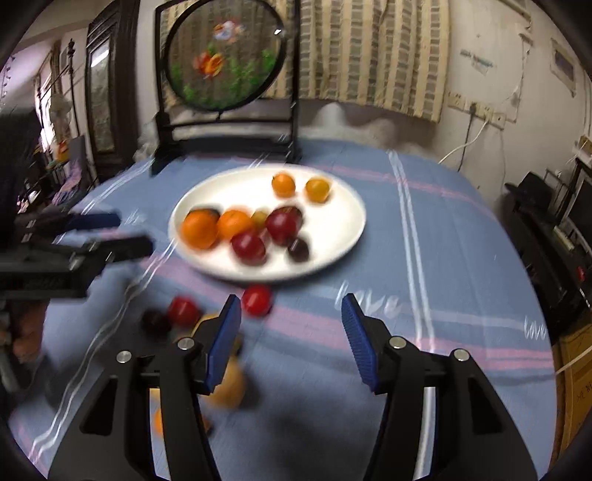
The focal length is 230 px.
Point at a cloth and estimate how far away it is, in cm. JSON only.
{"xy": [432, 266], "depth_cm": 23.9}
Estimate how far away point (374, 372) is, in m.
0.065
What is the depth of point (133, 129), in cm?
113.9
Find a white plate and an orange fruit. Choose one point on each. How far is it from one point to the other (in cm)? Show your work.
White plate: pixel (332, 229), depth ≈ 29.3 cm
Orange fruit: pixel (198, 228), depth ≈ 23.6 cm
Gap in the image plane ≈ 15.5 cm
Depth gap = 29.3 - 23.6 = 5.7 cm
Total distance = √(gap in the image plane² + depth gap²) = √(15.5² + 5.7²) = 16.5 cm
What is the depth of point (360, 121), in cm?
92.0
